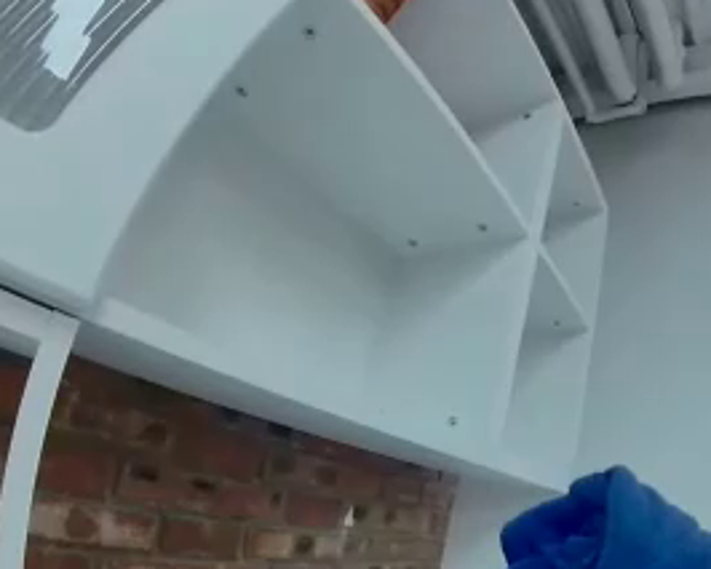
lens-to-spot at pixel 600,535 distance: 0.113 m.
lens-to-spot at pixel 693,199 distance: 1.017 m.
lens-to-spot at pixel 650,236 distance: 1.059 m.
lens-to-spot at pixel 372,182 distance: 0.566 m.
